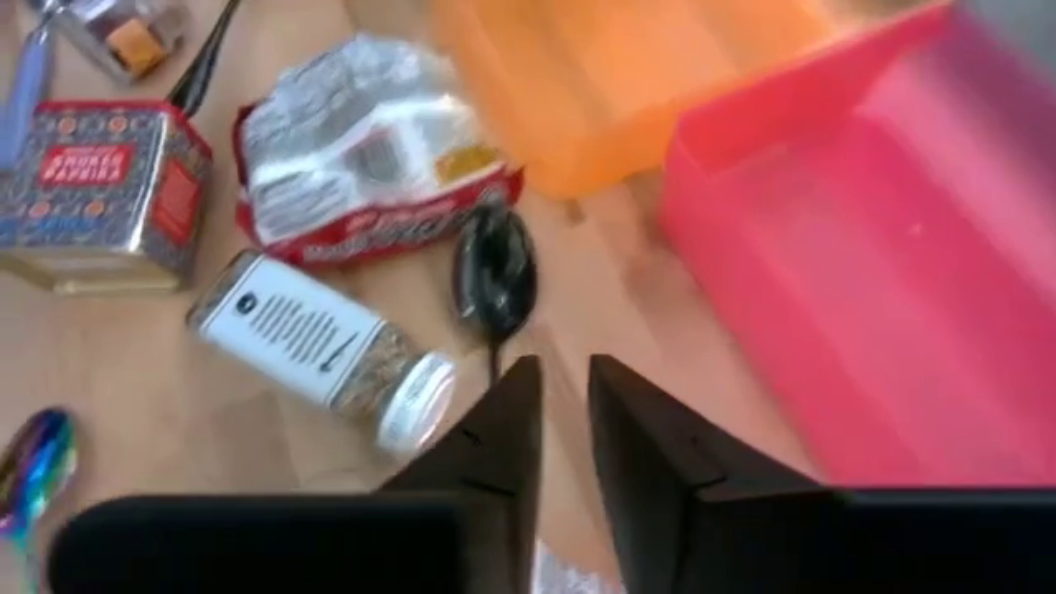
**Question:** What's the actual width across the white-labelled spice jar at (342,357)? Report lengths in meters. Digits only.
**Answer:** 0.042

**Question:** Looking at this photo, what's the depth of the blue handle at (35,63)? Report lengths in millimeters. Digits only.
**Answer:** 307

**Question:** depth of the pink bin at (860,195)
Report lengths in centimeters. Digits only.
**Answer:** 30.2

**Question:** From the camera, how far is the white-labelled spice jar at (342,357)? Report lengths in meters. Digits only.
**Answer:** 0.213

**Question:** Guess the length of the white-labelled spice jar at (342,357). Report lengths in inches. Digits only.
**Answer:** 4.4

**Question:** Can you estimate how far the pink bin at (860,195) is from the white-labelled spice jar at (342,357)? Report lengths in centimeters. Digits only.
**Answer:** 28.9

